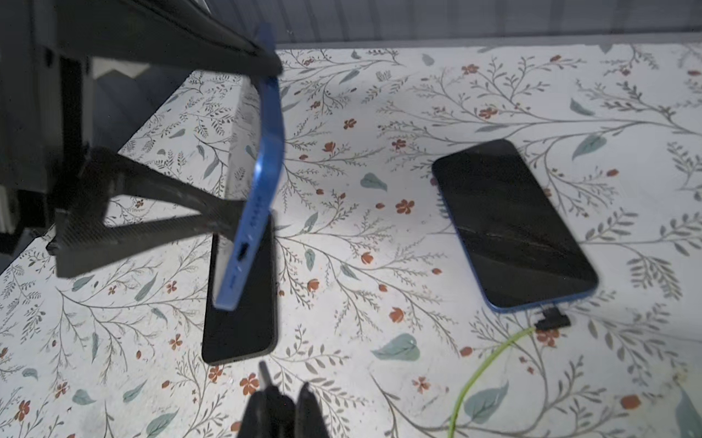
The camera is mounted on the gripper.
As for point (514, 393) and point (144, 301), the farther away is point (144, 301).
As for point (149, 369) and point (652, 47), the farther away is point (652, 47).
As for point (371, 21) and point (675, 153), the farther away is point (371, 21).
The z-distance from the camera to point (680, 428) is 233 mm.
Straight-line distance, point (371, 21) to point (652, 47): 319 mm.
The segment joining point (680, 428) and point (675, 153) has a length of 192 mm.
